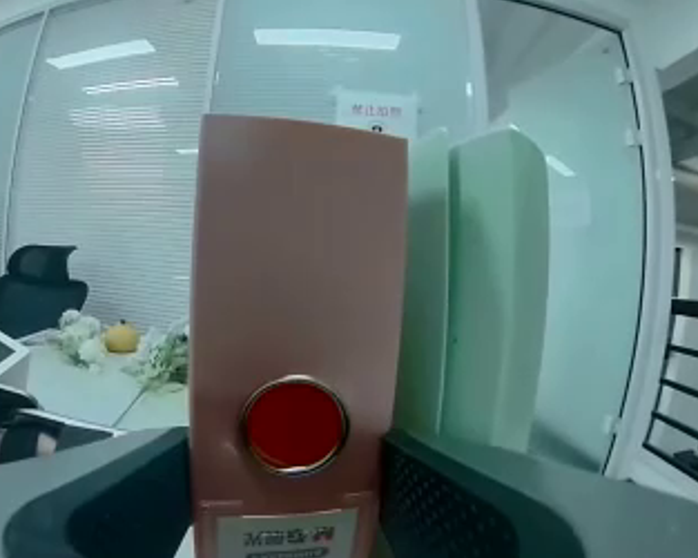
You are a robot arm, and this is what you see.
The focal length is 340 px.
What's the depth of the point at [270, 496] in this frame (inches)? 3.2
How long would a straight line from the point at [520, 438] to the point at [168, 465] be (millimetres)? 115
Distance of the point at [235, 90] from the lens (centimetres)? 122.5
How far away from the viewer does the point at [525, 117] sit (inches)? 54.8
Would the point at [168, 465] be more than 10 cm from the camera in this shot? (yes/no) No
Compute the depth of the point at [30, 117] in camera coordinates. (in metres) 1.152
